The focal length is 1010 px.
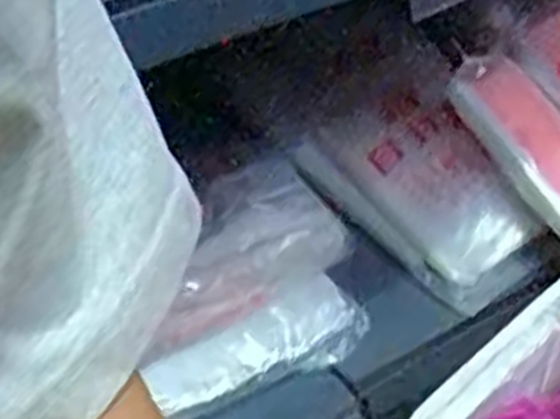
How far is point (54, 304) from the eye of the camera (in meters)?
0.299

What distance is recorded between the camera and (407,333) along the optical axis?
833 millimetres

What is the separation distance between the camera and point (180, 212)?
351 millimetres

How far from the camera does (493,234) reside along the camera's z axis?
0.875m

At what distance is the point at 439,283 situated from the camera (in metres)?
0.854

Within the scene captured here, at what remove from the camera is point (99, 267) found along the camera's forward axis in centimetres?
31.6

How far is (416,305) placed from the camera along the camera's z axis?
86.1 cm

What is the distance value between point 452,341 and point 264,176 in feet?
0.670

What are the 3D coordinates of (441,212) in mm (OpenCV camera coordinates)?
(141, 2, 879)

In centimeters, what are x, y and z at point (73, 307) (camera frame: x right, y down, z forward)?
(-6.1, 2.9, 30.4)

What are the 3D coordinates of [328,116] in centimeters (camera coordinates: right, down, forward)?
(4.3, -8.1, 89.6)

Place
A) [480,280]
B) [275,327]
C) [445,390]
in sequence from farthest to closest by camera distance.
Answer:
[480,280]
[275,327]
[445,390]

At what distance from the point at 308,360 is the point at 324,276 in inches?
2.70

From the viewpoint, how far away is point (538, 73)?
88.7cm

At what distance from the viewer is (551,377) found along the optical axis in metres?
0.714

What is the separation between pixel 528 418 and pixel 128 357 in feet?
1.473

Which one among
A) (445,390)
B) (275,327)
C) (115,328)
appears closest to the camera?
(115,328)

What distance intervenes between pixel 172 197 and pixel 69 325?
0.064 m

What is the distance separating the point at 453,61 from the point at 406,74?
0.042 metres

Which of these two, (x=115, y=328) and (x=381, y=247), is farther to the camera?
(x=381, y=247)

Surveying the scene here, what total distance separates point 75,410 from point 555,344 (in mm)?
487

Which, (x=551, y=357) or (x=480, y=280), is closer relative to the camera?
(x=551, y=357)

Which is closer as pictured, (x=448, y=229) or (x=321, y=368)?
(x=321, y=368)
